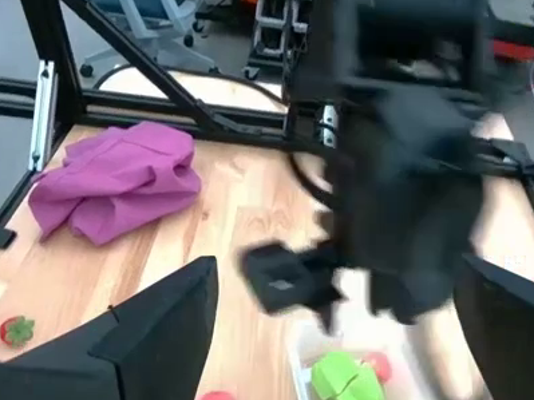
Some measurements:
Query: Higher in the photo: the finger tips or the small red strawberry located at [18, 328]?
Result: The finger tips
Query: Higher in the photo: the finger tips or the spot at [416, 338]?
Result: The finger tips
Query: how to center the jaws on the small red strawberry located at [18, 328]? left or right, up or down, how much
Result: 0.283 m to the left, 0.215 m down
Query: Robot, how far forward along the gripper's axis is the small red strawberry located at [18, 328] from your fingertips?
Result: Roughly 0.259 m
